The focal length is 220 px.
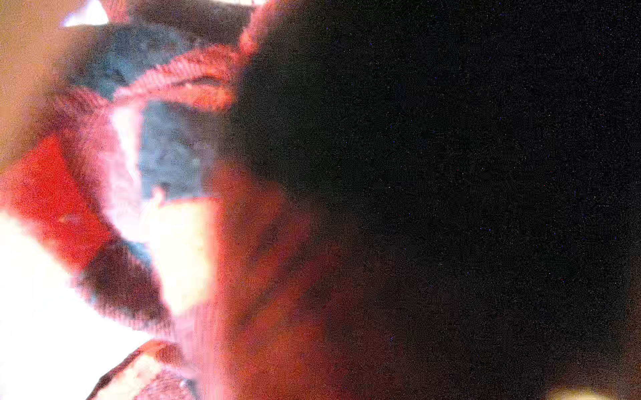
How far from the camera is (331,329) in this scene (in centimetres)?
6.7

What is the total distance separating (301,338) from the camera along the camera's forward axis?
6.7cm

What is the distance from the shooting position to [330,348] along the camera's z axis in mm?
65

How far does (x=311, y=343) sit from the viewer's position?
66 millimetres

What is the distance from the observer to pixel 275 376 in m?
0.065
